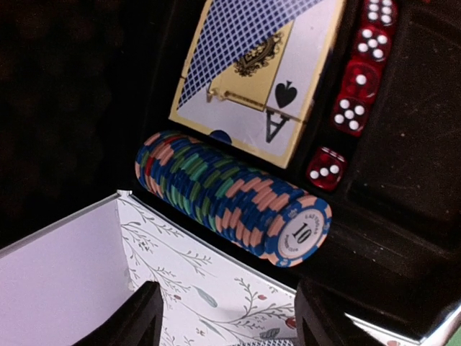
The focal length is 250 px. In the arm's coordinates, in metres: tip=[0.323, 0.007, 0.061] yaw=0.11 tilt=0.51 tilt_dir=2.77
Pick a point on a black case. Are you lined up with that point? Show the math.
Black case: pixel (386, 257)
Where the gripper would land: (254, 260)
Error right in the image ~ 0.070 m
Error up in the image ~ -0.002 m
Image right, in the arm's axes = (cos(yaw), sin(yaw)) = (cos(0.11), sin(0.11)) = (0.994, 0.110)
Image up, in the arm's axes = (-sin(yaw), cos(yaw)) = (-0.110, 0.994)
Move = error right * image right + error up * image up = 0.070 * (0.994, 0.110) + (-0.002) * (-0.110, 0.994) = (0.070, 0.006) m
Target = tip + move = (0.323, 0.007) + (0.070, 0.006) = (0.393, 0.013) m
Length of the move = sqrt(0.070**2 + 0.006**2) = 0.070 m
Lined up (within 0.02 m)? 0.070 >= 0.02, so no
